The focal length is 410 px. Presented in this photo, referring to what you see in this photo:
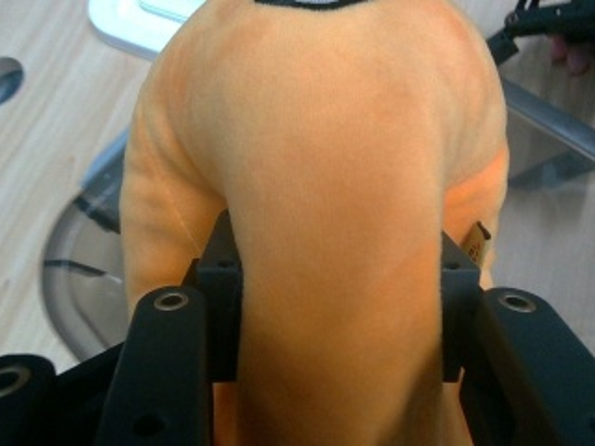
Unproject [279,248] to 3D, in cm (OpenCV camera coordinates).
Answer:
(-0.3, 0.5, 7.5)

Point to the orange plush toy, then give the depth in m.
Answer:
(326, 186), 0.073 m

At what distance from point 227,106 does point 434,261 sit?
5.0cm

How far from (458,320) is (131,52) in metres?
0.33

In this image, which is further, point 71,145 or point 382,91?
point 71,145

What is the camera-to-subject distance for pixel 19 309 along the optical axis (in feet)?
0.87

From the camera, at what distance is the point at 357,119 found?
0.241 feet

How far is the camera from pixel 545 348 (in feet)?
0.21

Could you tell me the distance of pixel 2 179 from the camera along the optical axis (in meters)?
0.30

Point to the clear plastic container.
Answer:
(577, 223)

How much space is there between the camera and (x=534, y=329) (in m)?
0.07

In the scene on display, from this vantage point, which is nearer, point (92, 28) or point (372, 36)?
point (372, 36)

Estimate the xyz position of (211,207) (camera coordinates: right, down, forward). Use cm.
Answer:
(-2.5, -0.4, 11.4)

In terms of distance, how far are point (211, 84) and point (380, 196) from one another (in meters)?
0.04

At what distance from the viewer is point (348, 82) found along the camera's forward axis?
75 millimetres

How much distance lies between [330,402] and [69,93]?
1.104 ft

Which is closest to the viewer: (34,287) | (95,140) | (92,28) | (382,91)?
(382,91)

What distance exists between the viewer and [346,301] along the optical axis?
73 mm

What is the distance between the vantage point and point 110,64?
0.32m
